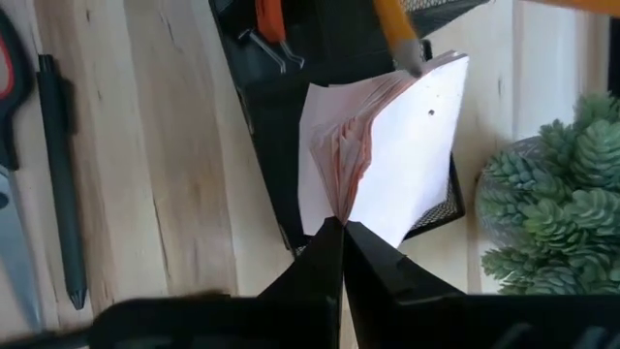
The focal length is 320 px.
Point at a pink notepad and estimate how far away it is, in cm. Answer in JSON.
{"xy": [378, 124], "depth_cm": 10.7}
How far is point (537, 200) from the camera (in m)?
0.158
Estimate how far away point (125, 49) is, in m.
0.176
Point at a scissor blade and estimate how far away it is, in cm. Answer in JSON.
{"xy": [15, 258], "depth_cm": 17.4}
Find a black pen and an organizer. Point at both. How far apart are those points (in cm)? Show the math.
Black pen: pixel (56, 124), depth ≈ 16.7 cm
Organizer: pixel (339, 19), depth ≈ 17.4 cm
Gap in the image plane ≈ 16.3 cm
Depth gap = 17.4 − 16.7 = 0.7 cm
Total distance = √(gap in the image plane² + depth gap²) = √(16.3² + 0.7²) = 16.3 cm
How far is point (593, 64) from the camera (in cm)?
25.1
